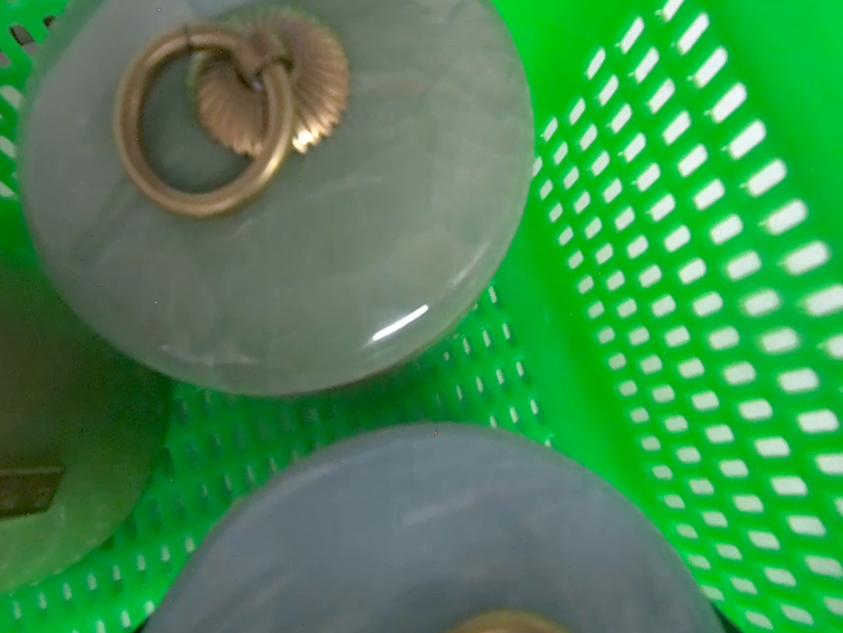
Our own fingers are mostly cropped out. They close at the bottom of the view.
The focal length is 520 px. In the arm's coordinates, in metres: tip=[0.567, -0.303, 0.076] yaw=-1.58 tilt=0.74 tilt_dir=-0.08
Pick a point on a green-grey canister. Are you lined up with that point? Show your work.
Green-grey canister: pixel (344, 243)
Spot straight below the gripper: (436, 607)
Error right in the image: about -0.014 m
Error up in the image: about 0.051 m
Image right, in the arm's axes = (cos(yaw), sin(yaw)) = (cos(-1.58), sin(-1.58)) = (-0.009, -1.000)
Image up, in the arm's axes = (-sin(yaw), cos(yaw)) = (1.000, -0.009)
Move = error right * image right + error up * image up = -0.014 * (-0.009, -1.000) + 0.051 * (1.000, -0.009) = (0.051, 0.014) m
Goal = tip + move = (0.567, -0.303) + (0.051, 0.014) = (0.618, -0.289) m
Distance to move = sqrt(0.051^2 + 0.014^2) = 0.053 m
Lined up (within 0.02 m)? 0.053 >= 0.02, so no
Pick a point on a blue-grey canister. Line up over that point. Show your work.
Blue-grey canister: pixel (344, 581)
Spot straight below the gripper: (436, 607)
Error right in the image: about -0.012 m
Error up in the image: about 0.012 m
Image right, in the arm's axes = (cos(yaw), sin(yaw)) = (cos(-1.58), sin(-1.58)) = (-0.009, -1.000)
Image up, in the arm's axes = (-sin(yaw), cos(yaw)) = (1.000, -0.009)
Move = error right * image right + error up * image up = -0.012 * (-0.009, -1.000) + 0.012 * (1.000, -0.009) = (0.012, 0.012) m
Goal = tip + move = (0.567, -0.303) + (0.012, 0.012) = (0.579, -0.291) m
Distance to move = sqrt(0.012^2 + 0.012^2) = 0.017 m
Lined up before moving (within 0.02 m)? 0.017 < 0.02, so yes
